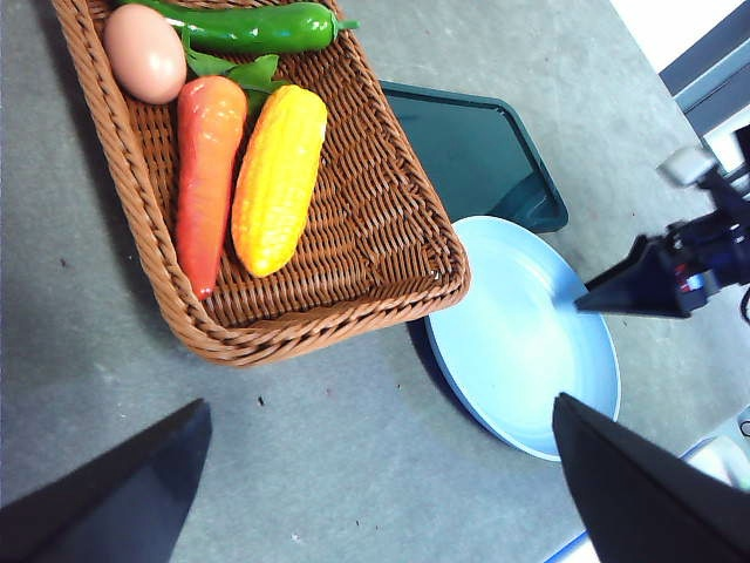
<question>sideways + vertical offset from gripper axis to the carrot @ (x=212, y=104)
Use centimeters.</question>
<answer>10.0 left and 5.9 up</answer>
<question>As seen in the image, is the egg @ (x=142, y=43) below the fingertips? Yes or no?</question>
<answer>no</answer>
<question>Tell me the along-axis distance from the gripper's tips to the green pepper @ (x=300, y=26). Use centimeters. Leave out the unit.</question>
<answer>30.8</answer>
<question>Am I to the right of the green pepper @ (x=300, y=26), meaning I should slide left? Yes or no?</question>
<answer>yes</answer>
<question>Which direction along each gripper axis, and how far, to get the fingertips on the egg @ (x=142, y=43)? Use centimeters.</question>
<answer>13.9 left, 9.2 up and 23.0 forward</answer>
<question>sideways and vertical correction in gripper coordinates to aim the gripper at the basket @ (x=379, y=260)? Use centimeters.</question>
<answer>0.4 left and 4.6 down</answer>
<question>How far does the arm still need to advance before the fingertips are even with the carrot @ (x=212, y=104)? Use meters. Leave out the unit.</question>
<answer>0.222</answer>
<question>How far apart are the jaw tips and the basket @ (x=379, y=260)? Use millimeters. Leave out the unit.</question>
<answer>254</answer>
